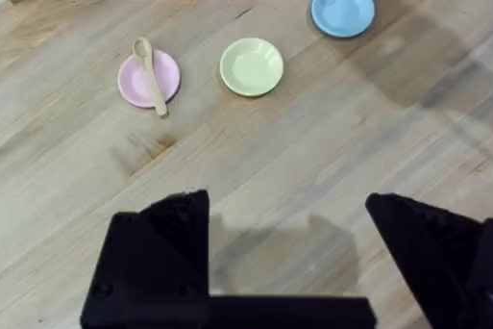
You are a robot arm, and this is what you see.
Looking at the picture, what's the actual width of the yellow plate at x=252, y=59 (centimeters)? Around 7.8 cm, I'd say.
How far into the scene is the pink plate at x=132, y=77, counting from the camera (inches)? 17.7 in from the camera.
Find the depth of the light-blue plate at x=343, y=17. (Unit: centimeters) Roughly 45.3 cm from the viewpoint.
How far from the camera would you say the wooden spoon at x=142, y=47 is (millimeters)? The wooden spoon at x=142, y=47 sits about 463 mm away.
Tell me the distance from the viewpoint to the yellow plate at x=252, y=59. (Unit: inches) Close to 17.6 in.
